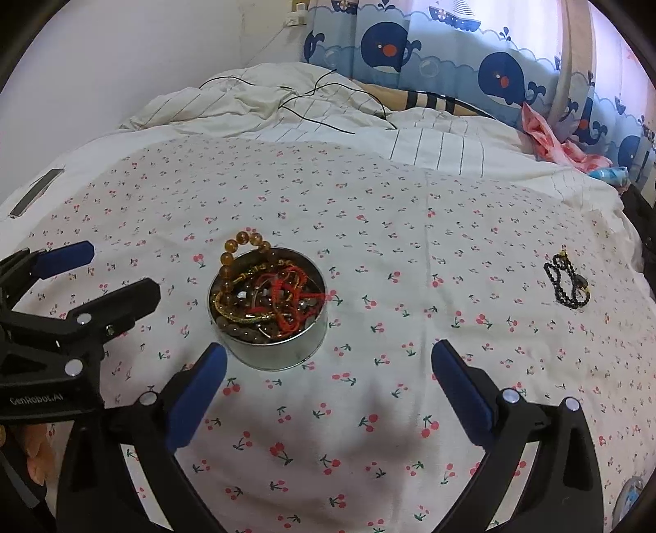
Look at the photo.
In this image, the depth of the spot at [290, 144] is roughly 0.520 metres.
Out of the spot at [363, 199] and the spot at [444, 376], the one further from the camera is the spot at [363, 199].
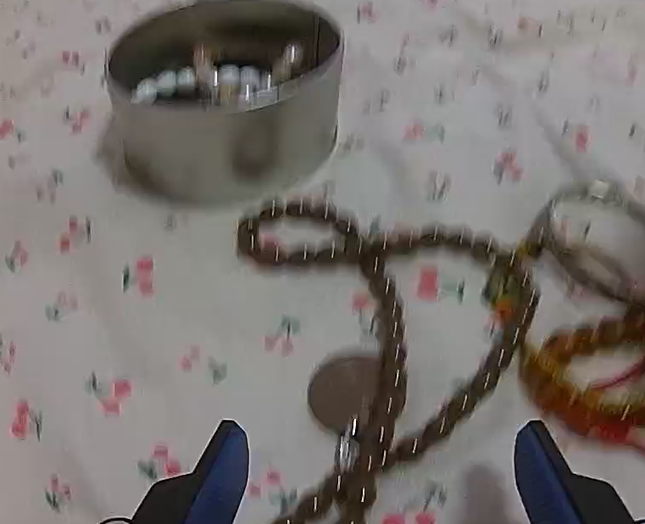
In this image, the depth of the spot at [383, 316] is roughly 0.176 metres.
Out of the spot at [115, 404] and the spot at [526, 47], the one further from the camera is the spot at [526, 47].
